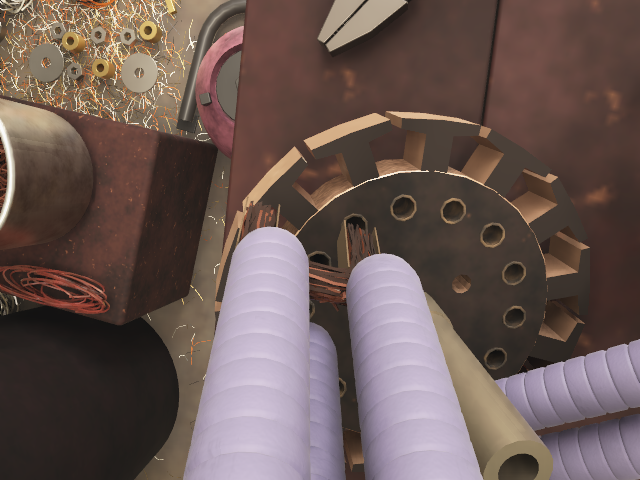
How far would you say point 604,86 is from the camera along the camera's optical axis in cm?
24.1

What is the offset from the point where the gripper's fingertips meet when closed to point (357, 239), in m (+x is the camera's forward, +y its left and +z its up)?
(0.011, -0.010, 0.011)

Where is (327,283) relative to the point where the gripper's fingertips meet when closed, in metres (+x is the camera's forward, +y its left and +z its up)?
(-0.009, -0.002, 0.001)

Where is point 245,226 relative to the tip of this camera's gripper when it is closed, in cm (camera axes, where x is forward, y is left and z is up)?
(-0.1, 1.7, 1.4)

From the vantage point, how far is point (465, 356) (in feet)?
0.550

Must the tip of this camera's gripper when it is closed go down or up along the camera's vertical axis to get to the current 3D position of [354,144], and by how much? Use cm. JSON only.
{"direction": "up", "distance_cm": 4.2}

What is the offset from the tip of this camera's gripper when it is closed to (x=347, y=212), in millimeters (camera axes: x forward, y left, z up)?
(58, -10, 20)

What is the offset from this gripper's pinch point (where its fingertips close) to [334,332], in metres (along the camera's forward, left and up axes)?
(0.071, -0.006, -0.023)

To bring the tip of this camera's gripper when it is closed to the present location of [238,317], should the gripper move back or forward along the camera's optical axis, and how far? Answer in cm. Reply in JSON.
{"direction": "back", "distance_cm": 4.3}

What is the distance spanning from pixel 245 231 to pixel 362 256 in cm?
2.9

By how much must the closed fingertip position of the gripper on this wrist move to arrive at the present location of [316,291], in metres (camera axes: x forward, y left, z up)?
(-0.009, 0.000, -0.001)

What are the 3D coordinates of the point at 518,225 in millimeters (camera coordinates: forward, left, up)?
(209, -71, 5)

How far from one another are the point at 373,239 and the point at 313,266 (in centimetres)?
2.7

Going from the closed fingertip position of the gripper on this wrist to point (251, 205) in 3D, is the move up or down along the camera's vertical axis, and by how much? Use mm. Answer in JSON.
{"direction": "up", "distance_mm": 20}

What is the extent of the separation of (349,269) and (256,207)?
0.104 feet

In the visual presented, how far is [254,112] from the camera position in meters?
0.266

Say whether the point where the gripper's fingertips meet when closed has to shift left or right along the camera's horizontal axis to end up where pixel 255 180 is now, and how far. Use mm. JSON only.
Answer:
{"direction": "left", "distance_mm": 29}

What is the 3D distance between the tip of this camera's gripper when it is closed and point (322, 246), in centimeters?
6.1

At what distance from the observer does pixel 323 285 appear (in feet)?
0.432

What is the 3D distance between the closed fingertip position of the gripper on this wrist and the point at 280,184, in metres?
0.061
